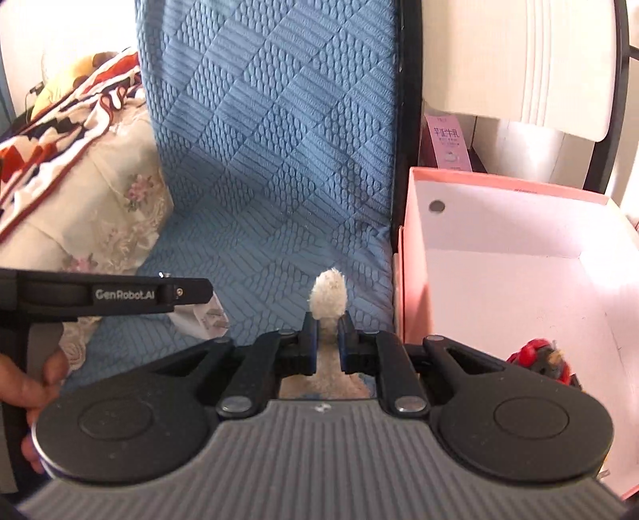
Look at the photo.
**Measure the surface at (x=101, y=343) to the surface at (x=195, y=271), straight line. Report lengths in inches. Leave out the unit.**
6.1

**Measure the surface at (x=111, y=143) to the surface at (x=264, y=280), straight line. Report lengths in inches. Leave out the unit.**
12.0

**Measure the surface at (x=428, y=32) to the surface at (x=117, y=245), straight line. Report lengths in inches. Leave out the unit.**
17.1

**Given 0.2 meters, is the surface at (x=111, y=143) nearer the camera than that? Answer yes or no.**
No

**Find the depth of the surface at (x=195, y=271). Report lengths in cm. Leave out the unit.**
34.7

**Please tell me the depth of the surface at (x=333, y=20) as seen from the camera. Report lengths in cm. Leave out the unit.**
23.5

